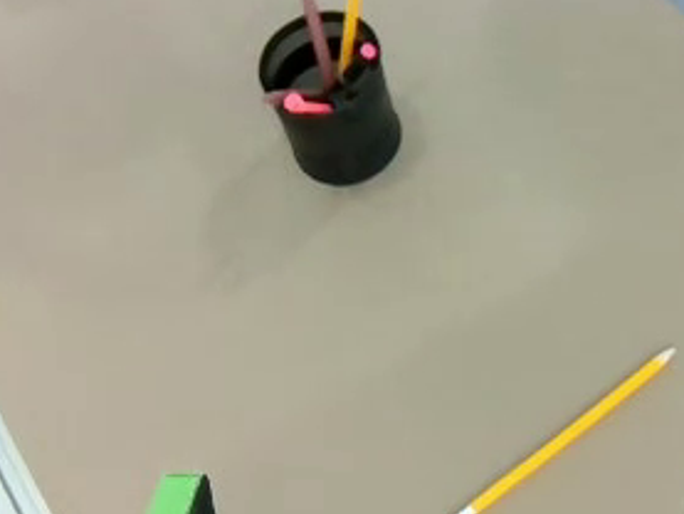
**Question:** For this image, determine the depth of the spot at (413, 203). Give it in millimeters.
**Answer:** 627

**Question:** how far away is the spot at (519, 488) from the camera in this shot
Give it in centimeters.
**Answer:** 53.6

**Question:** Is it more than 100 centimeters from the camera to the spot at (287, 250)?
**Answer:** no

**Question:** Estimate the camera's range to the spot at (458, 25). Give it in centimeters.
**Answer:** 68.1

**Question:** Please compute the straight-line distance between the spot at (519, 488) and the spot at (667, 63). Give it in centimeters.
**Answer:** 33.3

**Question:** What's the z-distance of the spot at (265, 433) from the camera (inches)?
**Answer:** 23.0

